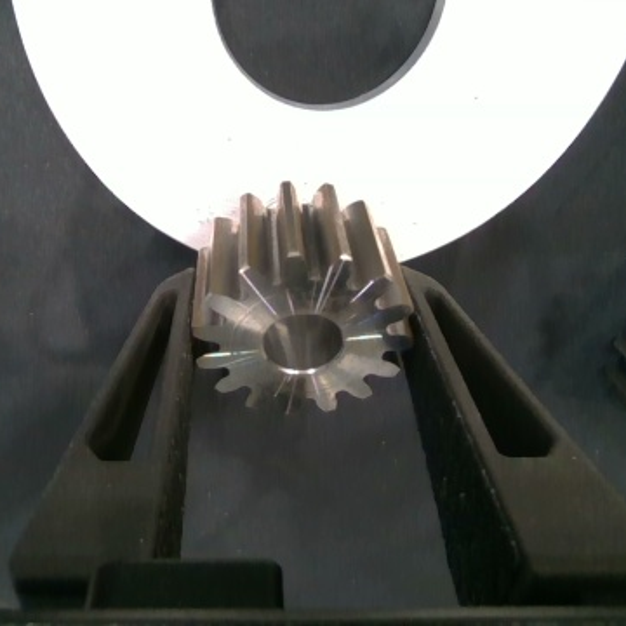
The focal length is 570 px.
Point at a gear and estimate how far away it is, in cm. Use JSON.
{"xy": [301, 305], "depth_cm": 10.2}
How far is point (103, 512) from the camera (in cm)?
6.8
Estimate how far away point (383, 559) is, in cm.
22.3
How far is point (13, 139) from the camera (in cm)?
14.3
